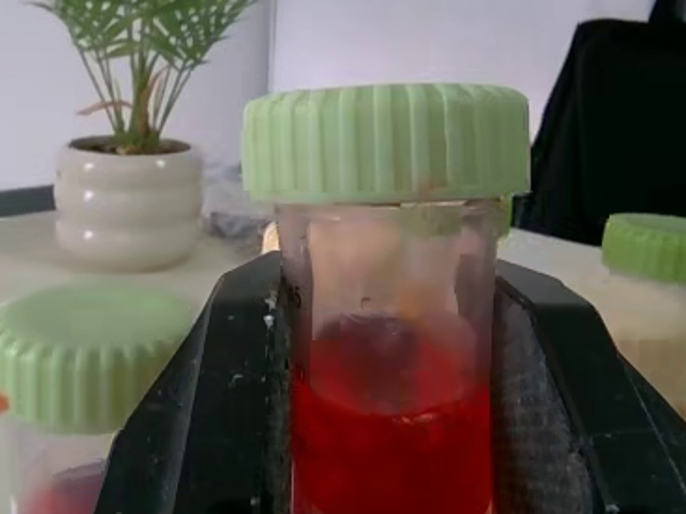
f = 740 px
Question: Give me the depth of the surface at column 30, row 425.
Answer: 10.7 cm

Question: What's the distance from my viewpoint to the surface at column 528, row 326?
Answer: 7.6 cm

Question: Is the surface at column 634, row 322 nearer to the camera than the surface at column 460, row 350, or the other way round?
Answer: the surface at column 460, row 350

